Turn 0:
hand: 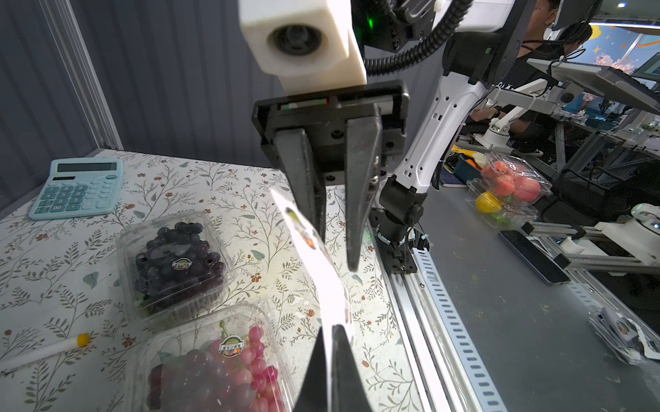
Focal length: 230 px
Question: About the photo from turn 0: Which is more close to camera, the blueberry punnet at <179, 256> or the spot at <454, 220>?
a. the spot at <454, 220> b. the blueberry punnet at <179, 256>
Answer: b.

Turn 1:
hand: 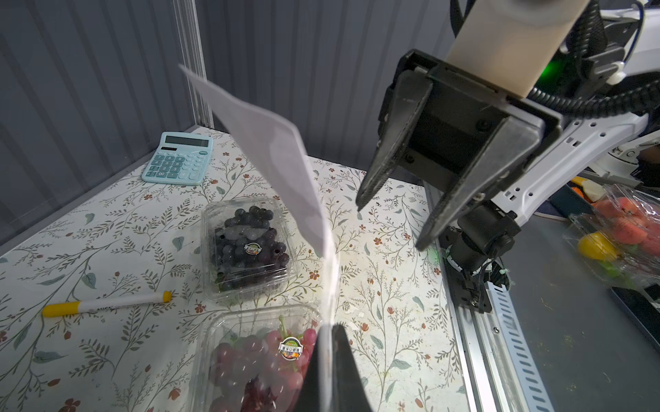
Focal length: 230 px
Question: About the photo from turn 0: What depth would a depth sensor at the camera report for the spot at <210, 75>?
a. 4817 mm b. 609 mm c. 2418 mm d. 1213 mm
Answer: b.

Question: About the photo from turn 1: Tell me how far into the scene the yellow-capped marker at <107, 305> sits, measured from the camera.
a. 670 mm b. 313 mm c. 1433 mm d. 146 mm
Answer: b.

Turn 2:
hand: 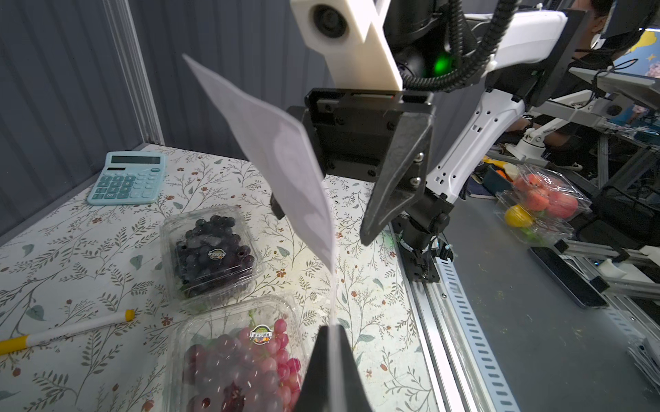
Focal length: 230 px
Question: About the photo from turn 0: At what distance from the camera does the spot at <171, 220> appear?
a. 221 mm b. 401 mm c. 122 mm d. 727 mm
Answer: b.

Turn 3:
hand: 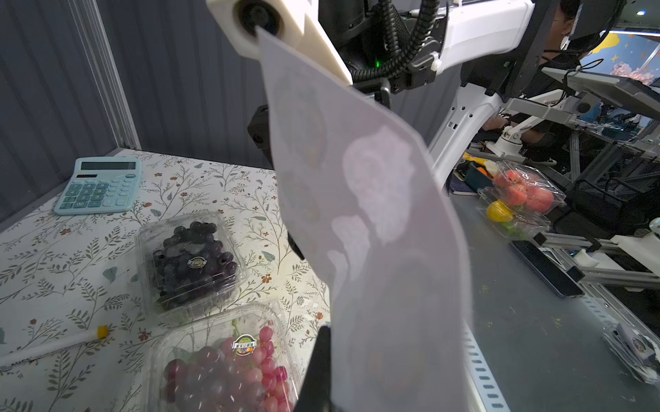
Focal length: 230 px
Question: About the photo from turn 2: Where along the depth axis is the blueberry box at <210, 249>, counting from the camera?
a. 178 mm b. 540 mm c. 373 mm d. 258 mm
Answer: c.

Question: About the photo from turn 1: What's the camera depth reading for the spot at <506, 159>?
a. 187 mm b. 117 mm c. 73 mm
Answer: b.

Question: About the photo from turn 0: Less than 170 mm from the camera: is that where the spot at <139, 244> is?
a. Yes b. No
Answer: b.

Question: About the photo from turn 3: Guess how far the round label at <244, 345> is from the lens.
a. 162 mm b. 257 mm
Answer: b.

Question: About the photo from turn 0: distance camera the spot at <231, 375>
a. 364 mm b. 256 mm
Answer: b.

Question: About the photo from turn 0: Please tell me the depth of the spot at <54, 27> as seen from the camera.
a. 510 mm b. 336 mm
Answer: a.

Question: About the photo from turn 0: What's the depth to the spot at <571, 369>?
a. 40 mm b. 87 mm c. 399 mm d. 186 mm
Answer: c.

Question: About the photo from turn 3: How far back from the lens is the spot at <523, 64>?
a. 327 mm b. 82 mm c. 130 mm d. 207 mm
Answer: a.

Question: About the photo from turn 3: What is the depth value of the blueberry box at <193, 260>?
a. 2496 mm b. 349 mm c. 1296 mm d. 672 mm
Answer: b.

